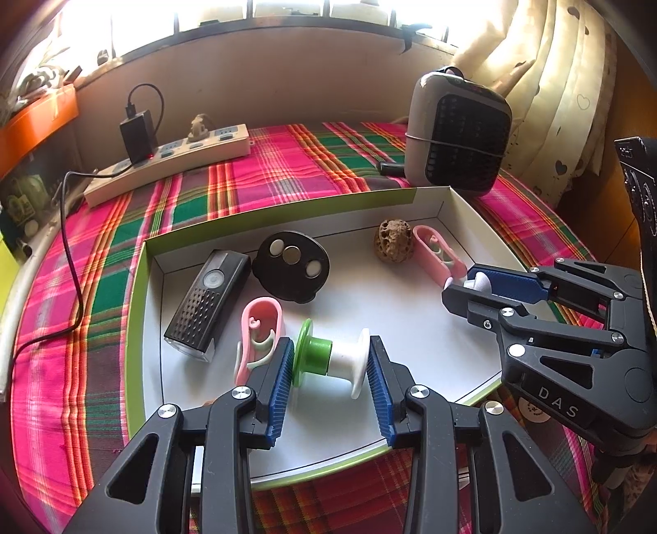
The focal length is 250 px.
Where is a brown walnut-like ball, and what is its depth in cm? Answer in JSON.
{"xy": [393, 239], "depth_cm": 15.7}
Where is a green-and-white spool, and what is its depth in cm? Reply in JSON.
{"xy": [328, 355], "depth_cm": 10.1}
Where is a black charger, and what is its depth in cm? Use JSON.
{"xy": [139, 137], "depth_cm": 21.7}
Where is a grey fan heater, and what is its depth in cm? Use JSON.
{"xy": [459, 127], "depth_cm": 18.2}
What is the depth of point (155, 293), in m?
0.135
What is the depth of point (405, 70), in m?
0.370
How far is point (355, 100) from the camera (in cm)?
41.0
